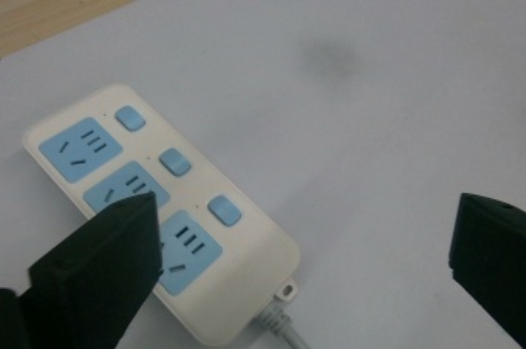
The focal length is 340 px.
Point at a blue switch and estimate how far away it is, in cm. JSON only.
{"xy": [222, 206], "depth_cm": 18.8}
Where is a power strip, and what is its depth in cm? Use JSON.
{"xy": [110, 150], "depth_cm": 19.4}
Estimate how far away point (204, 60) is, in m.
0.276
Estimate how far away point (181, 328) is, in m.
0.186
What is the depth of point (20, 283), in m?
0.183
